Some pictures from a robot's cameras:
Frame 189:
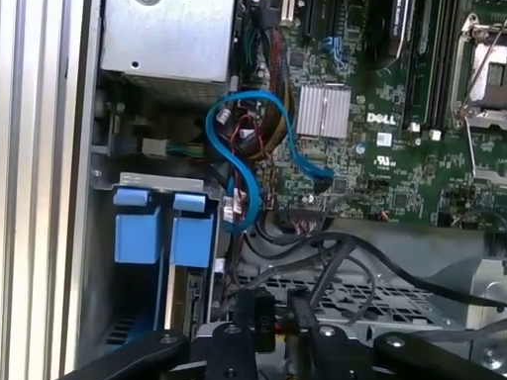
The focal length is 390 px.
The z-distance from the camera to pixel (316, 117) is 0.339 metres.
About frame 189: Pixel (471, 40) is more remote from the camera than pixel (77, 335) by 0.155 metres.
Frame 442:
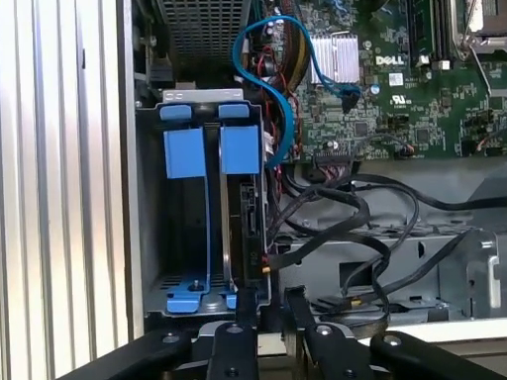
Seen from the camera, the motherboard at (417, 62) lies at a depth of 0.357 metres.
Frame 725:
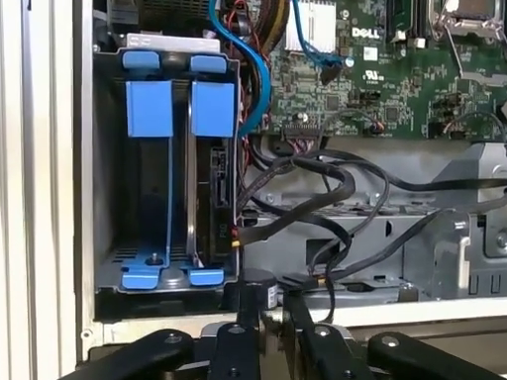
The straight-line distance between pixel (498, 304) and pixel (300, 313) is 0.144 metres.
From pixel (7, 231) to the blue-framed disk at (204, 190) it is 0.212 metres.
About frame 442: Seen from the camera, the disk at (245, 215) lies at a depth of 0.219 metres.
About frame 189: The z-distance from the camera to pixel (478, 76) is 0.330 metres.
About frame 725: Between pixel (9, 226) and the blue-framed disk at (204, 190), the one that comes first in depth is the blue-framed disk at (204, 190).
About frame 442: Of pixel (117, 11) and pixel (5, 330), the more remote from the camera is pixel (5, 330).
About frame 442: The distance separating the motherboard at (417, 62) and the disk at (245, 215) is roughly 0.244 metres.
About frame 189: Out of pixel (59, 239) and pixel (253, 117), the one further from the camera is pixel (59, 239).
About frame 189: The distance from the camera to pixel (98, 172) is 0.205 metres.
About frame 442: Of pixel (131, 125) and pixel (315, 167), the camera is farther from pixel (315, 167).
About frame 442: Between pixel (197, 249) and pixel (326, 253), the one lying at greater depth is pixel (197, 249).
